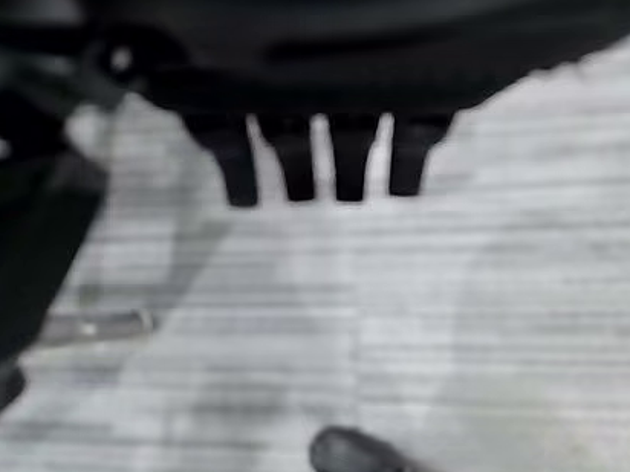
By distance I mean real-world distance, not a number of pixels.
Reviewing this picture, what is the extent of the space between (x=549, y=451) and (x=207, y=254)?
486mm

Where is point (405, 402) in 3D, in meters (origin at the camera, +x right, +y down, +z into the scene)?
(0.111, 0.200, 0.567)

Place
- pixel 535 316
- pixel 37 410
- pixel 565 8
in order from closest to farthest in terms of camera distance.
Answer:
pixel 565 8 < pixel 535 316 < pixel 37 410

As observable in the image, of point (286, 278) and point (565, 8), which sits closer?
point (565, 8)

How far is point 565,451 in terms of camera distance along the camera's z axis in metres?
0.51

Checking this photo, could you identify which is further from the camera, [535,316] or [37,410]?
[37,410]

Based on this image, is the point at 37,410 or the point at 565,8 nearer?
the point at 565,8

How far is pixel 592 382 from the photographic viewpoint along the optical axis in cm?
50.9

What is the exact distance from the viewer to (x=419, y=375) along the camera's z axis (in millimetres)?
564

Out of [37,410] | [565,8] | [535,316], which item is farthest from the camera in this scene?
[37,410]

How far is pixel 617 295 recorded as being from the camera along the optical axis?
0.51 meters

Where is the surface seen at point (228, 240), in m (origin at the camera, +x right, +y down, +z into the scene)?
(-0.119, 0.004, 0.650)

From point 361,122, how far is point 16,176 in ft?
0.23

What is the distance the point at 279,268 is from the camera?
62.6cm

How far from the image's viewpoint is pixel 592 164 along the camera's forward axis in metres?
0.53

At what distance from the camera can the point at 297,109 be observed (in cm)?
8.1

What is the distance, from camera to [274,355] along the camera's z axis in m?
0.62

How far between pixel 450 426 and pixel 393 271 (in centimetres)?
19.2

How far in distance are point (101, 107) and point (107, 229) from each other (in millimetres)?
688

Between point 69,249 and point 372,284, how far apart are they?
0.52 m

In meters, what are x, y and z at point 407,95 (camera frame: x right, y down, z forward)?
(0.015, -0.023, 0.072)

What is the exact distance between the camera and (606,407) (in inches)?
19.84

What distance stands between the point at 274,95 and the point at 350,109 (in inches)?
0.55
